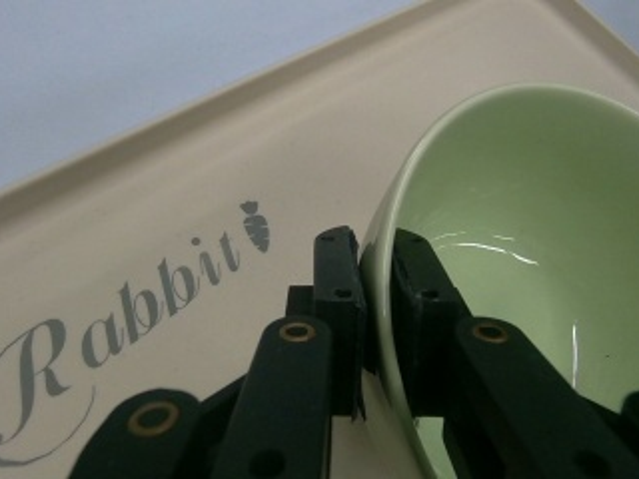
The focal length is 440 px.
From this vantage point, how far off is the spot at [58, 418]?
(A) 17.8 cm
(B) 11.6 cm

(B)

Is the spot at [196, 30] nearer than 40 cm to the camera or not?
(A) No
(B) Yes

(B)

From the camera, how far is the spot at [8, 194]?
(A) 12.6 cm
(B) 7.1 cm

(A)

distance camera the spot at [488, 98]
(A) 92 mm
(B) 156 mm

(A)

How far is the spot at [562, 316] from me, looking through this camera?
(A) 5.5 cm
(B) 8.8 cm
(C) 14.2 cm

(C)

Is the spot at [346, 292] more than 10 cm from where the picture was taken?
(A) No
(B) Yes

(A)

